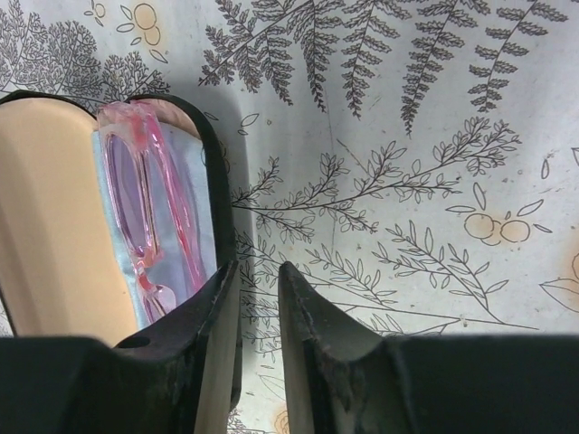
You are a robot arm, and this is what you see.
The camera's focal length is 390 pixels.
Question: Tell me the distance from the viewpoint to the point at x=29, y=88. Roughly is fine. Reply in plain English.
Answer: The depth of the point at x=29, y=88 is 196 mm.

Question: Does the camera see the point at x=28, y=248 at a greater distance than the point at x=458, y=160? Write 1 for yes and 0 for no.
Answer: 1

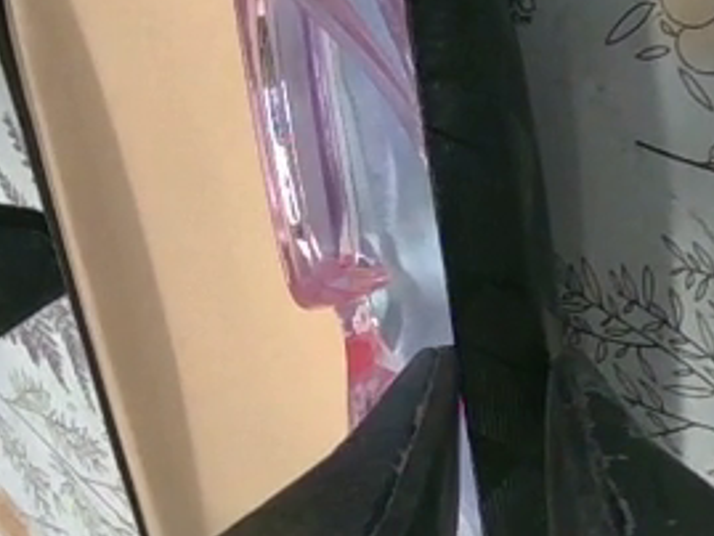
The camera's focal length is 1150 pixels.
Question: Tell me the distance from the viewpoint to the point at x=633, y=516. Roughly is fine. Reply in plain English.
Answer: The depth of the point at x=633, y=516 is 87 mm.

Question: Does the camera see the point at x=104, y=338 at a greater distance than the point at x=518, y=404? Write 1 for yes and 0 for no.
Answer: 1

